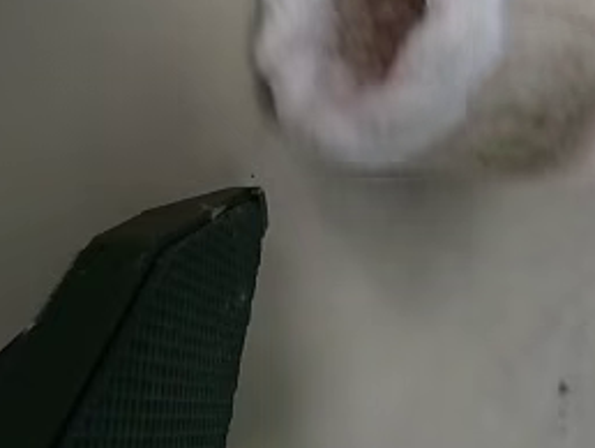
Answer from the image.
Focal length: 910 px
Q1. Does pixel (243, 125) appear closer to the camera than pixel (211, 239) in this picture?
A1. No

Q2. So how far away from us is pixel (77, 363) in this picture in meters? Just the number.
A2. 0.069

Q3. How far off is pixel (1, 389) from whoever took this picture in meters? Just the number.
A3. 0.068

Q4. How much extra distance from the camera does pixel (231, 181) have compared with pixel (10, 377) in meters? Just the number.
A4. 0.053

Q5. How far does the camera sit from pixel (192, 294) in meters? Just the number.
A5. 0.084

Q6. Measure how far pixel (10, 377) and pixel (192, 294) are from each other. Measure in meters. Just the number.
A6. 0.019

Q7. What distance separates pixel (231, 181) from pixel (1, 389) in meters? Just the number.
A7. 0.058

